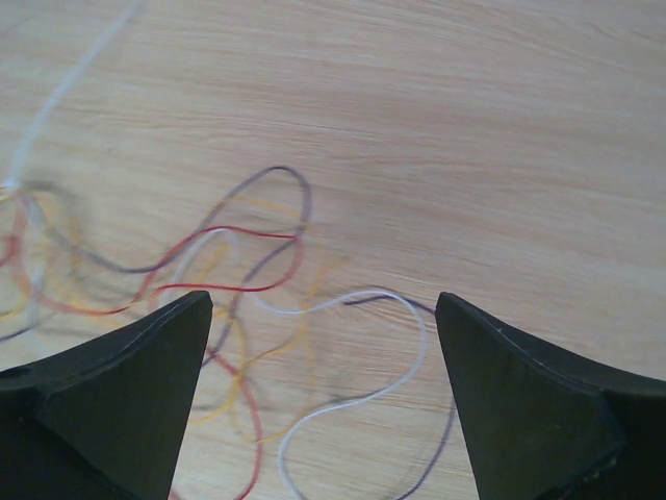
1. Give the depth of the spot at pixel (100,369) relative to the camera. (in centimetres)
7.8 cm.
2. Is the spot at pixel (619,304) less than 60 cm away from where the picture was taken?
Yes.
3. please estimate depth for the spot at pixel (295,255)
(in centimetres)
31.0 cm.
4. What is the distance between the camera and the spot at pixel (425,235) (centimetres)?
31.5 cm.
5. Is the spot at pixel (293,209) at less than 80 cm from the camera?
Yes.
